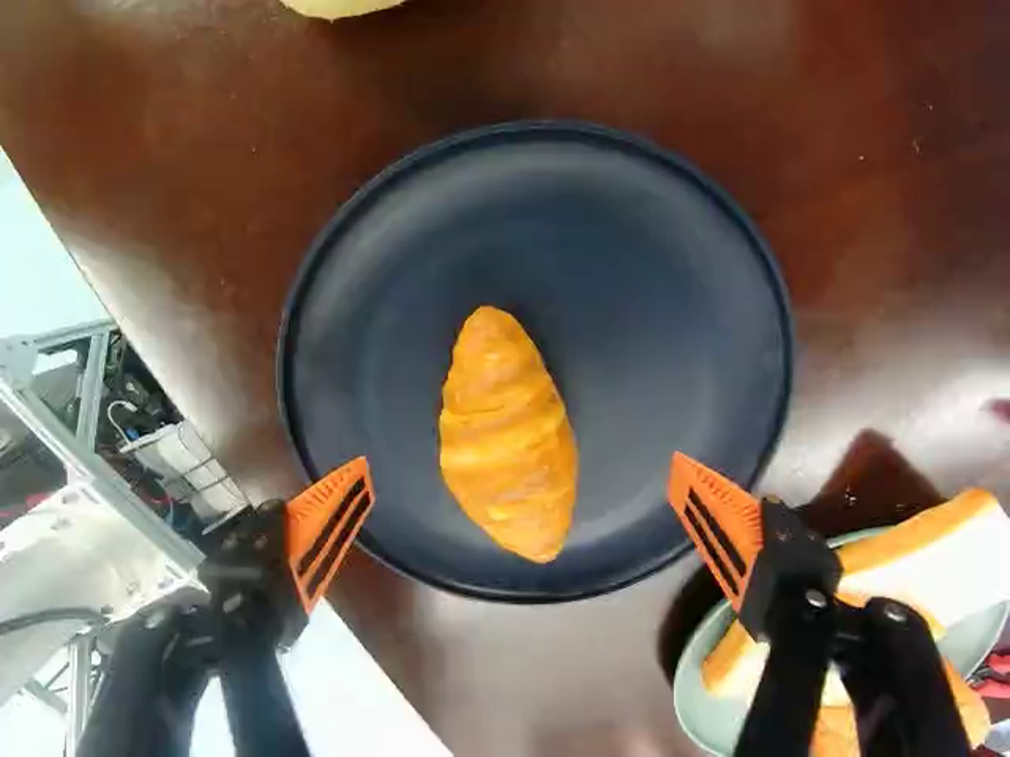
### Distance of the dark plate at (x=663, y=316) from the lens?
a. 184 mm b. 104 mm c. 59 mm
a.

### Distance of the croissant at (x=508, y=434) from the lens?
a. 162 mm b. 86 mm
a.

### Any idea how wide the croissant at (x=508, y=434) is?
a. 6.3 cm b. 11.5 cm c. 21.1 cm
a.

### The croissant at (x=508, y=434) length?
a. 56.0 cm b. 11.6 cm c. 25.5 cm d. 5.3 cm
b.

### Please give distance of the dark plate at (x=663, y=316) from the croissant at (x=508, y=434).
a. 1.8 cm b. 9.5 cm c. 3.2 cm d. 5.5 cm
b.

